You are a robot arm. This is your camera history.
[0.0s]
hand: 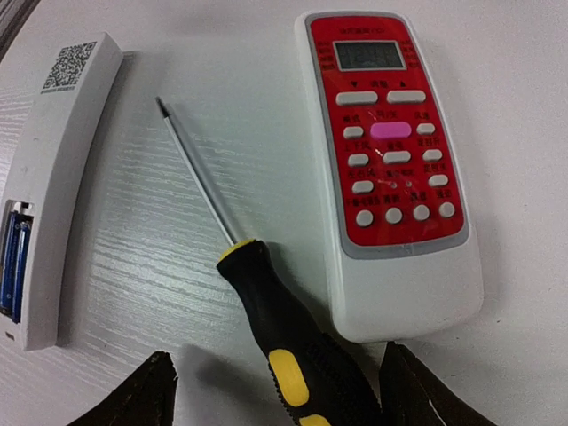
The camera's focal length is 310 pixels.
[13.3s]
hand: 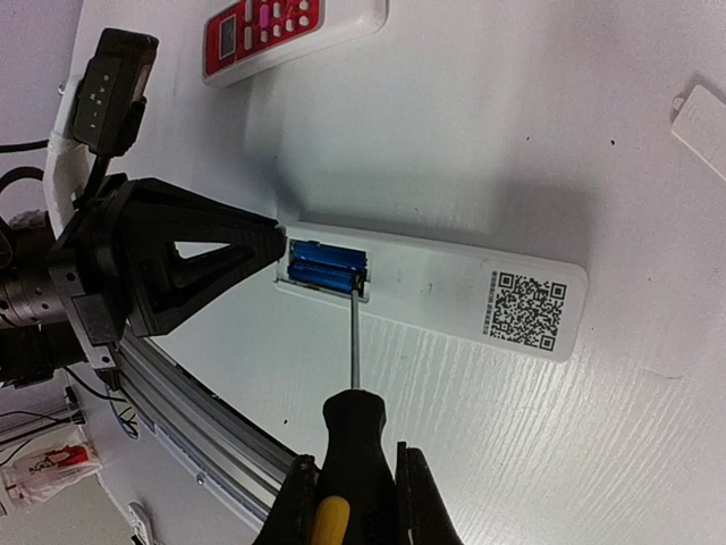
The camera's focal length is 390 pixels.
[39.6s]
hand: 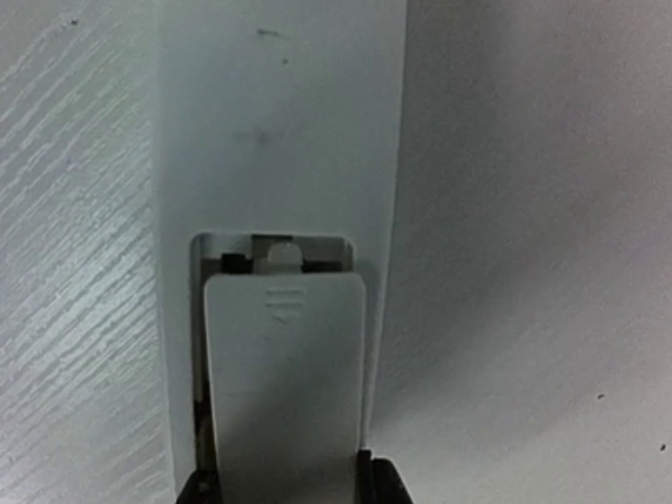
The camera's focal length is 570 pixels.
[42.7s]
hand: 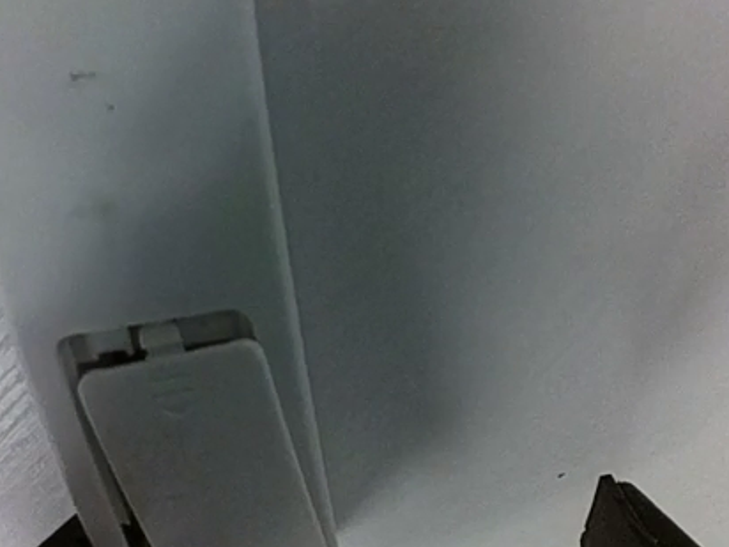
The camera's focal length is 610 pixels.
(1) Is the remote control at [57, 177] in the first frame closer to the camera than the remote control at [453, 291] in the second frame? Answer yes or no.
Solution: Yes.
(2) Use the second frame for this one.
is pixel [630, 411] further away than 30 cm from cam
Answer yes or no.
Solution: No.
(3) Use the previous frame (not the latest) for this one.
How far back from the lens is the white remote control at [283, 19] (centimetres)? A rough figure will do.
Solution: 7
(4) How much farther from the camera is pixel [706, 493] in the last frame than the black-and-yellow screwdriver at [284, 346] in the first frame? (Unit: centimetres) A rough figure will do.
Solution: 5
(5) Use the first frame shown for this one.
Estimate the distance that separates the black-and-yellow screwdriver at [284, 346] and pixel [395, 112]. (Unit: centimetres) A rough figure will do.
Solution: 8
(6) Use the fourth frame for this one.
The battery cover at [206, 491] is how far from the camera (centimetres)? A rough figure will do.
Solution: 7
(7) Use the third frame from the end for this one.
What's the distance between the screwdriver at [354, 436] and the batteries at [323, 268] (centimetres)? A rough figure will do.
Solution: 11
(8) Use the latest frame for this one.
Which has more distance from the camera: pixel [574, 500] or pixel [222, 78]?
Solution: pixel [574, 500]
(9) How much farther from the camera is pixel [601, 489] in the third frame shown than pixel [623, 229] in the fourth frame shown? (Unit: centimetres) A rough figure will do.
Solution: 3
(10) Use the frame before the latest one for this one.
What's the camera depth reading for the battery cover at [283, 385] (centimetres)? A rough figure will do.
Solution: 9
